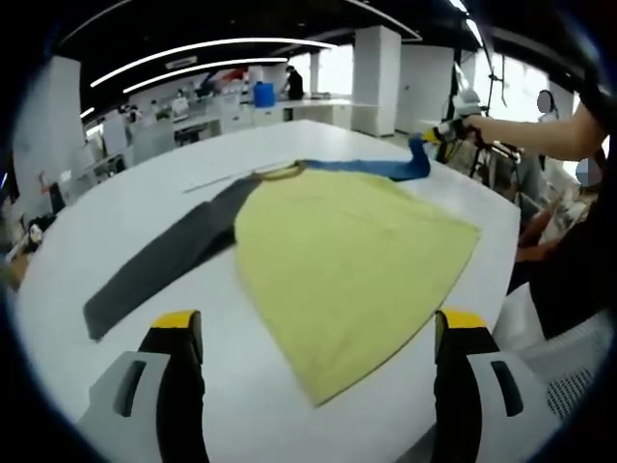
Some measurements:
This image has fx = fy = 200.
Prompt: Is the dark grey sleeve at [160, 260] nearer than 40 centimeters to the camera or not?
Response: yes

Prompt: Quick one: depth of the spot at pixel [290, 313]?
Response: 19.4 centimeters

Prompt: 20 centimeters — is the spot at pixel [228, 219] closer than that to the camera?
Response: no

Prompt: Find the depth of the garment at [337, 251].
Response: 26.7 centimeters

